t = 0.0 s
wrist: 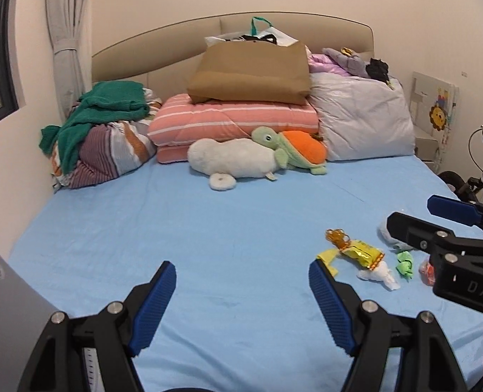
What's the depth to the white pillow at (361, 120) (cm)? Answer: Around 63.9 centimetres
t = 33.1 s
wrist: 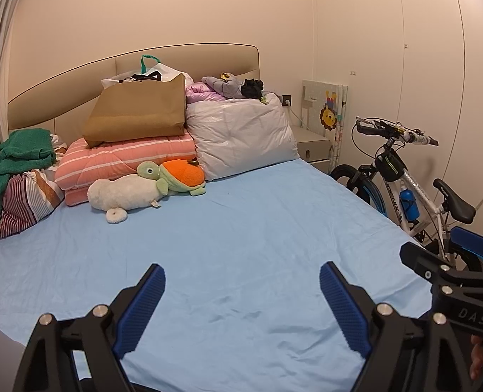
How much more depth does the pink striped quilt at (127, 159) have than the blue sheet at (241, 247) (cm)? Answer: Around 17.9 centimetres
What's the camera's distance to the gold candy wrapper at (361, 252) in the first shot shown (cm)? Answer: Around 36.4 centimetres
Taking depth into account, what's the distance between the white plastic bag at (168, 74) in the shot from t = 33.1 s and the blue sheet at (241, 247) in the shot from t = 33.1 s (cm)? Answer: Around 90.6 centimetres
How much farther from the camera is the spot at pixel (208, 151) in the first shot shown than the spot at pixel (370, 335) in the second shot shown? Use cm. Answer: 58.8 centimetres
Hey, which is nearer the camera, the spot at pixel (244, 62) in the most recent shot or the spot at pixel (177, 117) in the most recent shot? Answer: The spot at pixel (177, 117) in the most recent shot
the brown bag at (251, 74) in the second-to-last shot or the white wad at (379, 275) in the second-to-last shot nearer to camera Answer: The white wad
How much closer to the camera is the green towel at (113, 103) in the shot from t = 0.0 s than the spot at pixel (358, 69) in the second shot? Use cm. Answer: 38.8 centimetres
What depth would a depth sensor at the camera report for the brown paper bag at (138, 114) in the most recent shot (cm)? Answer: Around 72.8 centimetres
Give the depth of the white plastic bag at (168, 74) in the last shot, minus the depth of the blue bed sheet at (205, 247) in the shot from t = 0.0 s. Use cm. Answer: 46.3 centimetres
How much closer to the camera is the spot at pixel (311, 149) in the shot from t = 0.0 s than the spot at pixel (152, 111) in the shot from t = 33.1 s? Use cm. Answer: 11.0 centimetres
